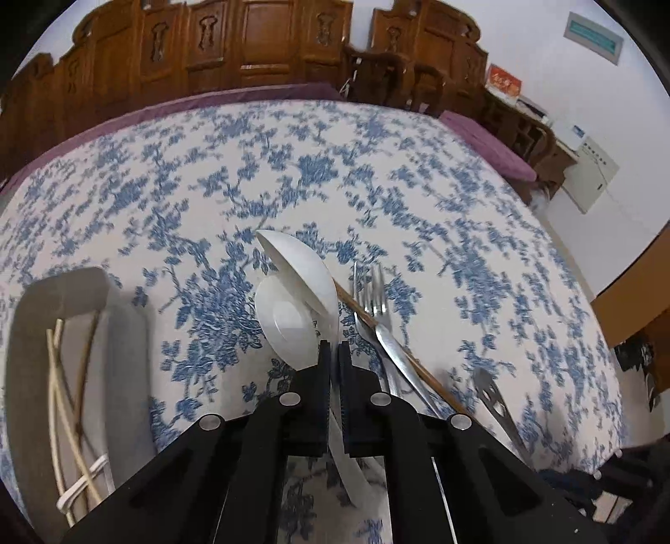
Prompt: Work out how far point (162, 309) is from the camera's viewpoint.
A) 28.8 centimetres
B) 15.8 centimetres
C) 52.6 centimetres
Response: B

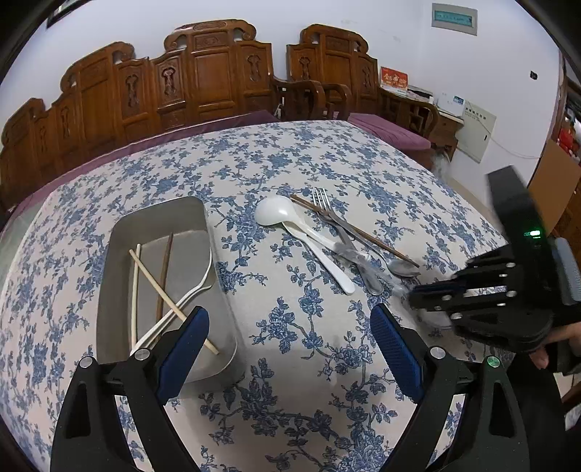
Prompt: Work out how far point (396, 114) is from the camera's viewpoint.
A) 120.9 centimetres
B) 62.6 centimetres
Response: A

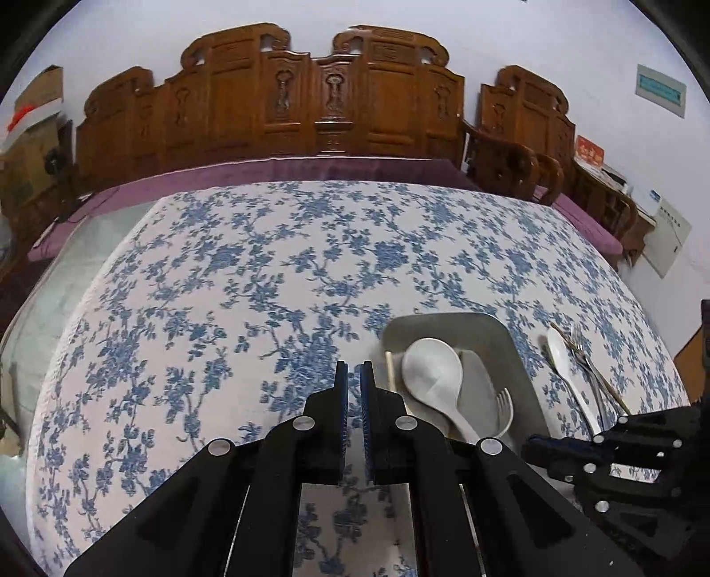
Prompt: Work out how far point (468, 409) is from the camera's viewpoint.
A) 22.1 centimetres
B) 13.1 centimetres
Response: A

